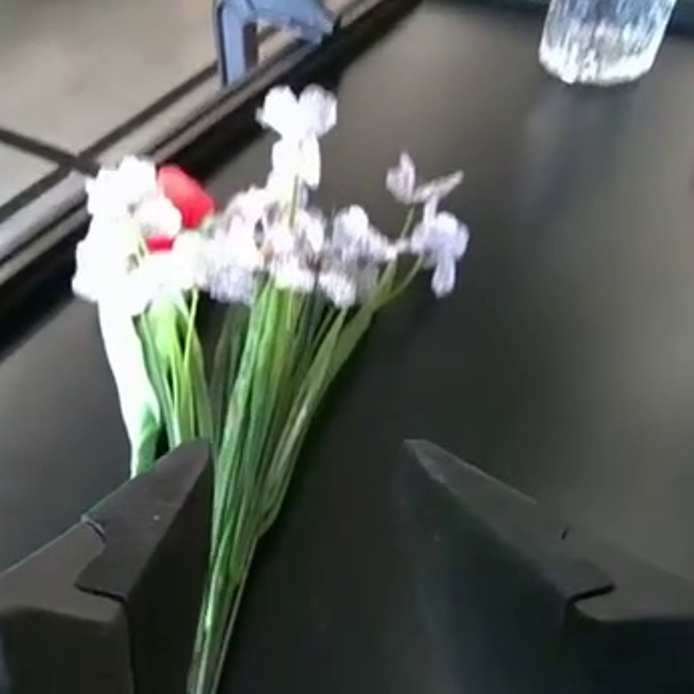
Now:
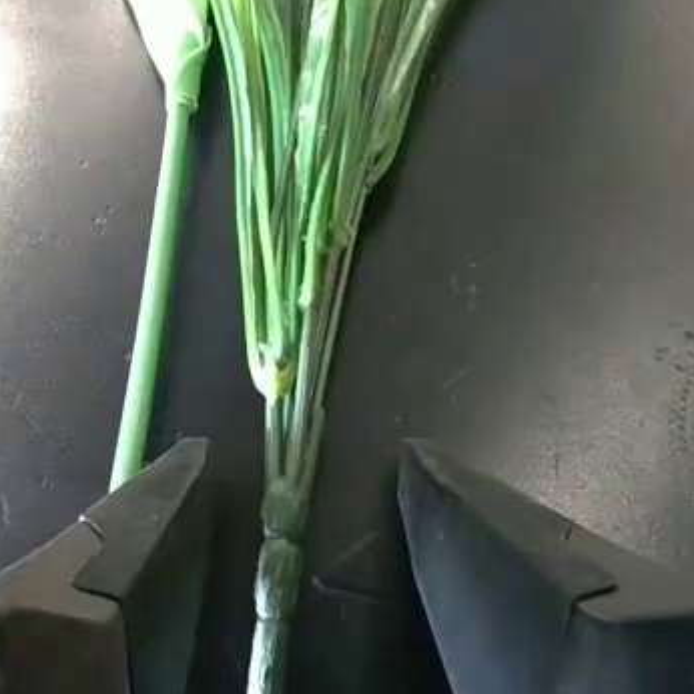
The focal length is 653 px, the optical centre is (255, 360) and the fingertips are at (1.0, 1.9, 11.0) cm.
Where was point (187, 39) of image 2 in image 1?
[148, 415]
